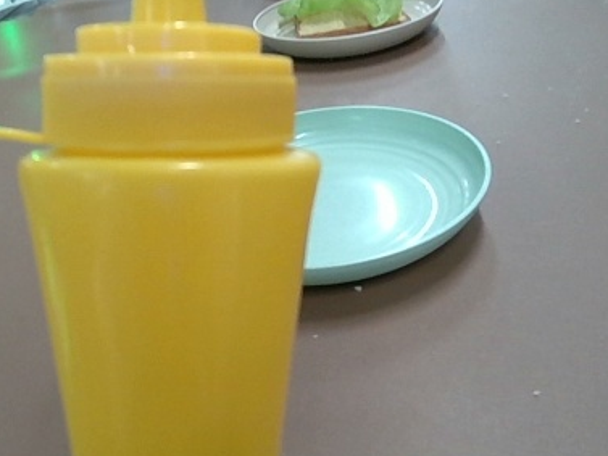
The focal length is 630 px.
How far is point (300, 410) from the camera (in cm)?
27.4
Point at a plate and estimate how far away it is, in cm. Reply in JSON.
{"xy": [405, 176], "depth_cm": 40.2}
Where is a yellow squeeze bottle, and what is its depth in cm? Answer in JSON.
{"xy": [168, 200], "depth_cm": 6.7}
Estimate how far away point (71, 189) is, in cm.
6.8
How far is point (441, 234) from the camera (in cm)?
31.4
